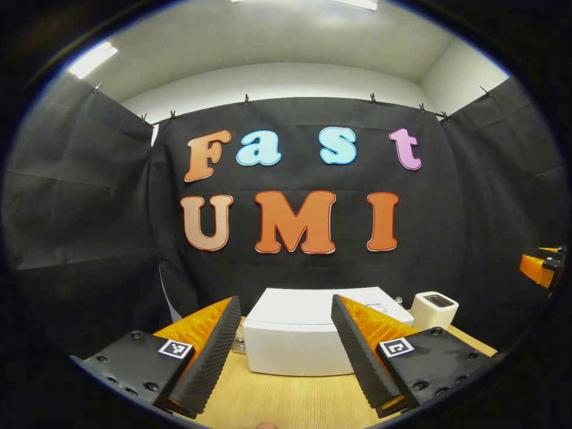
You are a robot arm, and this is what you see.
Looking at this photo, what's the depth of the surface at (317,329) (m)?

0.357 m

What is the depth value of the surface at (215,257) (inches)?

36.1 in

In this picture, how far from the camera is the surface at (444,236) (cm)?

76.2 cm

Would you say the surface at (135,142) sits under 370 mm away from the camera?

no

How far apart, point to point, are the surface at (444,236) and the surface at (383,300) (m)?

0.660 m

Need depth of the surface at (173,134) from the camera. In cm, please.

101.3 cm

